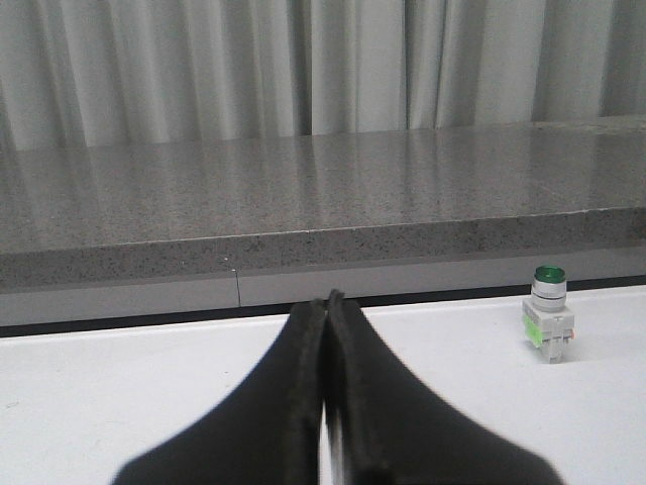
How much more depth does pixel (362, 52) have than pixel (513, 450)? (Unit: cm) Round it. 100 centimetres
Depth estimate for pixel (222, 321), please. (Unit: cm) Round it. 54 centimetres
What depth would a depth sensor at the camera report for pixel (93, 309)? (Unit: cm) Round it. 54 centimetres
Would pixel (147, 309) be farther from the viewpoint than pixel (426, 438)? yep
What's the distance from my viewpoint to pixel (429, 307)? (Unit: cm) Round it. 54 centimetres
